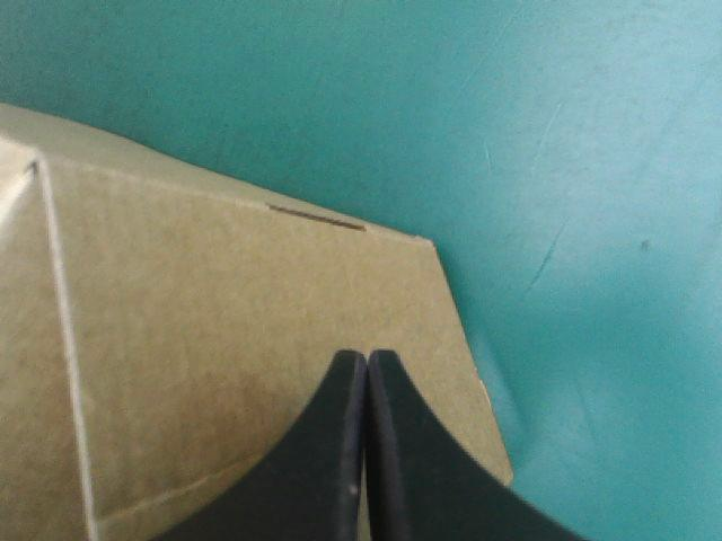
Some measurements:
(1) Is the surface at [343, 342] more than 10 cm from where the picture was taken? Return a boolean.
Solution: true
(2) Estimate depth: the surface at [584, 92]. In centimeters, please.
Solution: 23.7 cm
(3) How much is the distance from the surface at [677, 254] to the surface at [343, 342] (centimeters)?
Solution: 14.4 cm
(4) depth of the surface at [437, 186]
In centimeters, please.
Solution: 26.3 cm
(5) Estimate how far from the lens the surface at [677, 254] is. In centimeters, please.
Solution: 22.0 cm
